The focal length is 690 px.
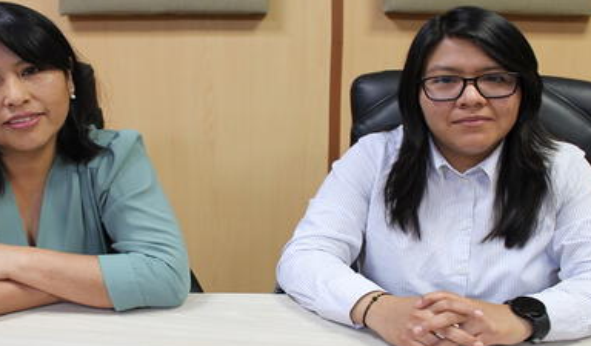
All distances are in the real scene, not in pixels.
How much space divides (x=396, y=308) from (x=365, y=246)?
391 mm

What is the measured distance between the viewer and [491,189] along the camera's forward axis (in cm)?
138

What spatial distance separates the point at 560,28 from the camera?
2273mm

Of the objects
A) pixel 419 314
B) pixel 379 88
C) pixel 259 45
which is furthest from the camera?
pixel 259 45

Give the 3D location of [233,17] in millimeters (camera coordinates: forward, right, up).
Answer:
(2233, -202, 500)

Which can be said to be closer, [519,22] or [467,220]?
[467,220]

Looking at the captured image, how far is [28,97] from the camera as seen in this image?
1246mm

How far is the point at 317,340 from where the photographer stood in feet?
3.53

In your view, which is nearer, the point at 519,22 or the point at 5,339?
the point at 5,339

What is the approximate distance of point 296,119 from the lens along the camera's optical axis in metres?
2.31

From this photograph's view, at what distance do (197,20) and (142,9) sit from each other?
18cm

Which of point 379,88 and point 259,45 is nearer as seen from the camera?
point 379,88

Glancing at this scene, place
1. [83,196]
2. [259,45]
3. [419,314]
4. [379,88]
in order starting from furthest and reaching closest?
[259,45]
[379,88]
[83,196]
[419,314]

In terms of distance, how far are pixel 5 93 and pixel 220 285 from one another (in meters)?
1.39

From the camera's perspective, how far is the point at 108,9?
7.07 feet

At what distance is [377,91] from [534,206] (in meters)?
0.49

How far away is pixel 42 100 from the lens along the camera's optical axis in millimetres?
1273

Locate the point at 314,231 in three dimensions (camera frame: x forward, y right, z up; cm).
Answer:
(137, 4, -11)

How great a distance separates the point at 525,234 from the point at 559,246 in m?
0.06

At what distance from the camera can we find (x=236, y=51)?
88.6 inches

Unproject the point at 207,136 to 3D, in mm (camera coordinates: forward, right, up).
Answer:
(2326, -299, 124)

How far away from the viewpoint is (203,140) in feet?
7.65

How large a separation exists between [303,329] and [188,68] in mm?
1342
